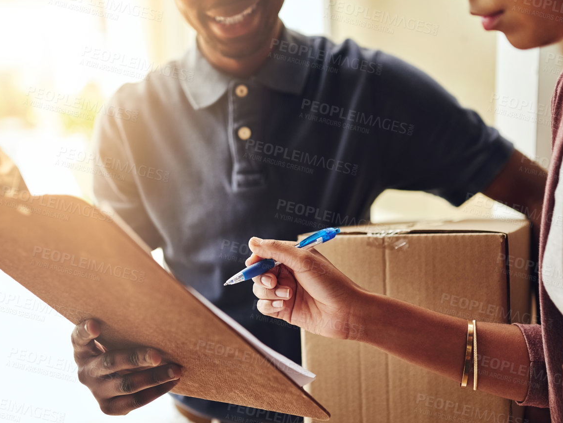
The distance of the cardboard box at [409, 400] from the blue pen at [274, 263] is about 21 centimeters.
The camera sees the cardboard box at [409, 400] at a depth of 73 centimeters.
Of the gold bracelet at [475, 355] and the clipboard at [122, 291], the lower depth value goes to the clipboard.
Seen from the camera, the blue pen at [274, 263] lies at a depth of 67 centimeters.
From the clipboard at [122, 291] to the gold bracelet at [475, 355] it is 34 centimeters.
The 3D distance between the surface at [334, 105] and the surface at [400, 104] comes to 9 centimeters.
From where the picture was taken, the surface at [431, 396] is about 72 centimeters away.
